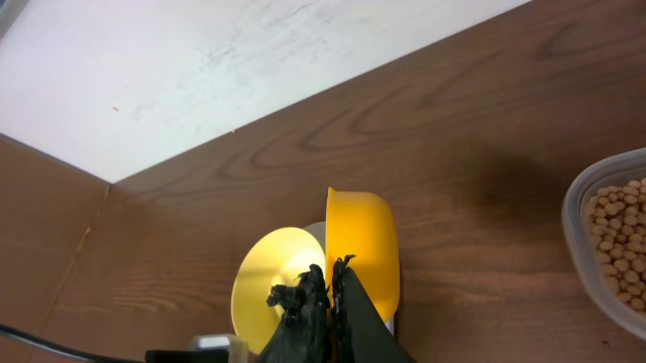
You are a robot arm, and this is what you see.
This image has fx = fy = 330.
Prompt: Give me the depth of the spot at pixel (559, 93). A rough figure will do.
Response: ~33 centimeters

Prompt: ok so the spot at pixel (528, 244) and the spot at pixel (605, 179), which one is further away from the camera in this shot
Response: the spot at pixel (528, 244)

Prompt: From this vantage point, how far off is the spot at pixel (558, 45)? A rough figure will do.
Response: ~35 centimeters

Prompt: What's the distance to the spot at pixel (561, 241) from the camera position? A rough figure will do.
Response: ~27 centimeters

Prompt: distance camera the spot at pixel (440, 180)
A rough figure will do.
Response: ~36 centimeters

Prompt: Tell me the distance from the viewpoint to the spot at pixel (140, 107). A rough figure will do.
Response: ~64 centimeters

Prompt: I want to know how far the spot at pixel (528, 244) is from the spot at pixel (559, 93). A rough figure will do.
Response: ~16 centimeters

